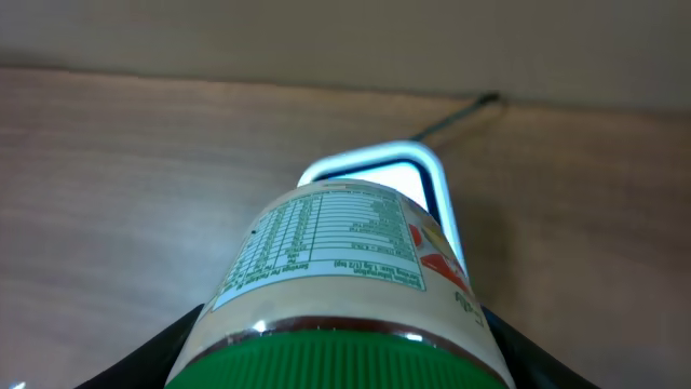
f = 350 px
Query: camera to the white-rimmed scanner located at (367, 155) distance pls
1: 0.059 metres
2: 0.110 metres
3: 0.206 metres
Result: 3: 0.206 metres
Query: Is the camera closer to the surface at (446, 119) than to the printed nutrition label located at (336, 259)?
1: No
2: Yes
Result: 1: No
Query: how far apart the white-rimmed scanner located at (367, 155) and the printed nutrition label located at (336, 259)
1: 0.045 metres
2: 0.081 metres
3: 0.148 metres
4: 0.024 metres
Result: 3: 0.148 metres
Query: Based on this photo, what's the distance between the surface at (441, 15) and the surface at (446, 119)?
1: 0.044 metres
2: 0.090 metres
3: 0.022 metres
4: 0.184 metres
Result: 2: 0.090 metres
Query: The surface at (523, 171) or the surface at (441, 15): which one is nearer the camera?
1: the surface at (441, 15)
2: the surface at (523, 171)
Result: 1: the surface at (441, 15)
